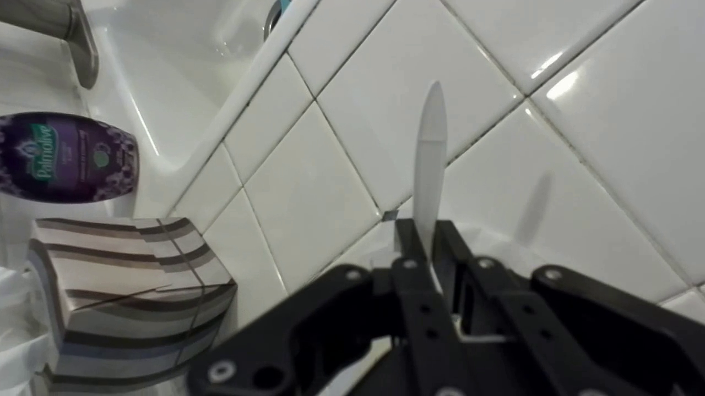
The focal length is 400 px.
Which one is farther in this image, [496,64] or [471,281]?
[496,64]

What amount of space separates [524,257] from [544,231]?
0.017 metres

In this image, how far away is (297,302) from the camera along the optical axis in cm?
10.7

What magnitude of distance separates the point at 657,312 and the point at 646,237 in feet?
0.321

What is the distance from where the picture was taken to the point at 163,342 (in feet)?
1.121

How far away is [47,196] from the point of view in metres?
0.439

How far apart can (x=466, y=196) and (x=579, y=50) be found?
0.305 ft

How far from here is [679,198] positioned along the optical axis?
0.175 m

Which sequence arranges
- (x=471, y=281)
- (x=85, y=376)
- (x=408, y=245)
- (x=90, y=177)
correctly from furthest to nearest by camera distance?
(x=90, y=177) → (x=85, y=376) → (x=408, y=245) → (x=471, y=281)

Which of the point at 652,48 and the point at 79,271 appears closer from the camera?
the point at 652,48

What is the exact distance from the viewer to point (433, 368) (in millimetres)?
76

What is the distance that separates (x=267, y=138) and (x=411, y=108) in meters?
0.144

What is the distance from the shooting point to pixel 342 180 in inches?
11.68

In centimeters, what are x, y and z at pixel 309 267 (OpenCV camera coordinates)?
(-3.5, 5.4, 31.5)

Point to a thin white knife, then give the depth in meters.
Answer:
[430, 159], 0.165 meters

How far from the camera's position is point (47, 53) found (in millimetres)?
654

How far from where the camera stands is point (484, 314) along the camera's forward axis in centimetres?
11.1

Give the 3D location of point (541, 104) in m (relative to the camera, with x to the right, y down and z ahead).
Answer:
(0.098, -0.049, 0.211)
